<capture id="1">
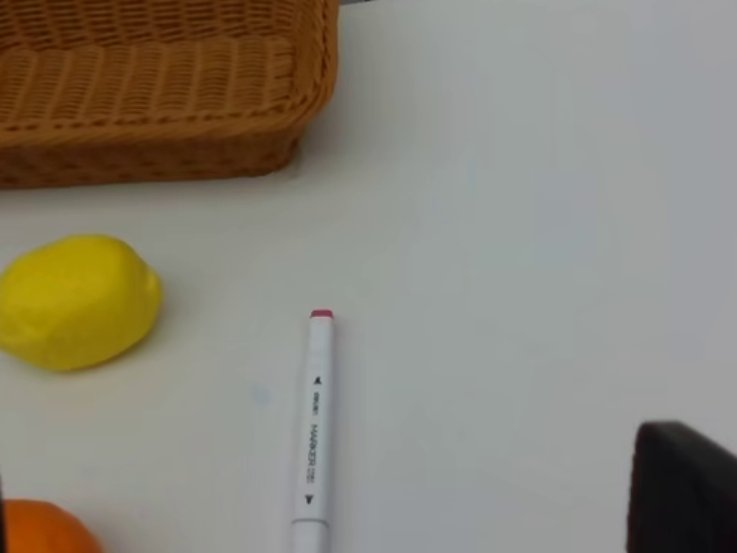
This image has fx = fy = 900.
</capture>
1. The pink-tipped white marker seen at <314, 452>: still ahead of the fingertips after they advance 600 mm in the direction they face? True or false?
false
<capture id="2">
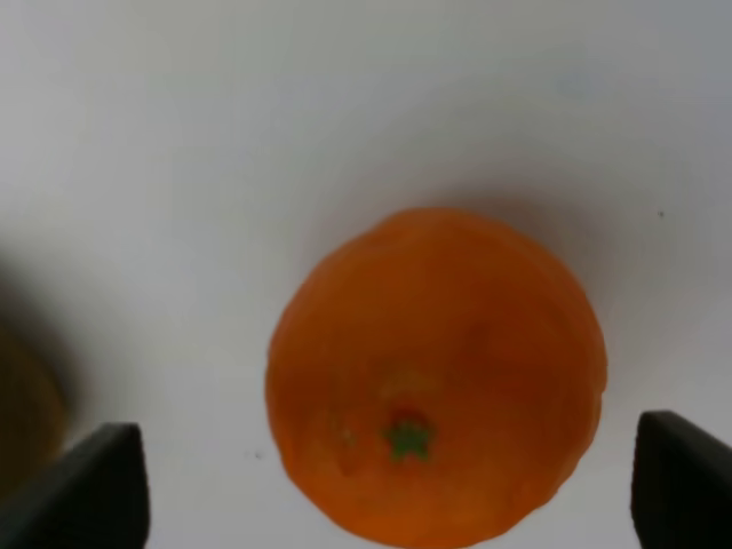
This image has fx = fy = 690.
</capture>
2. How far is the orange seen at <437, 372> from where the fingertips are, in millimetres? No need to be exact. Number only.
19
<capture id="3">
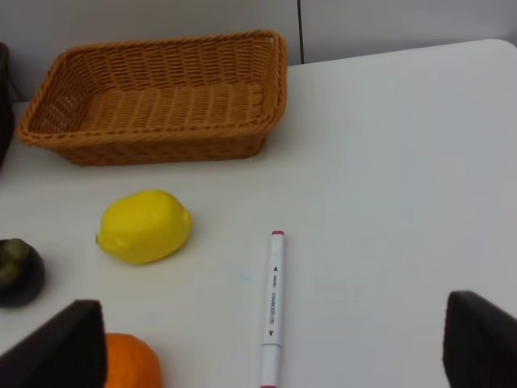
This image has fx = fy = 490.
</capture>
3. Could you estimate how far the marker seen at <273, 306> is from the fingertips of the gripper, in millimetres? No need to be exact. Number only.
299
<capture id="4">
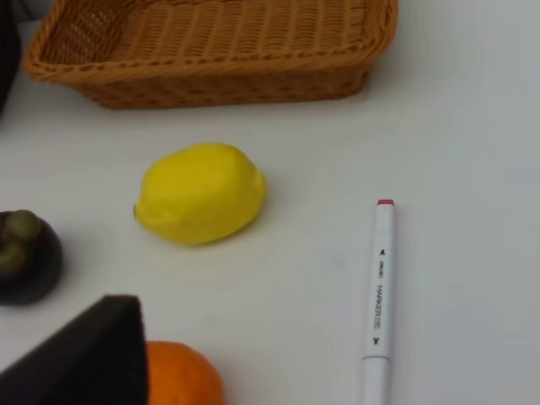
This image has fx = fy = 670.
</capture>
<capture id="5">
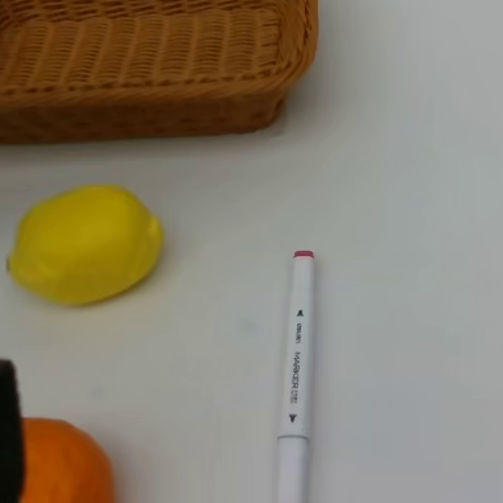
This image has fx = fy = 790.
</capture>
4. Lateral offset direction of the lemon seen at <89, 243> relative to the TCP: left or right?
left
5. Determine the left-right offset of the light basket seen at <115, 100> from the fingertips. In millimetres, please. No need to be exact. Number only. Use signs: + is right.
-101
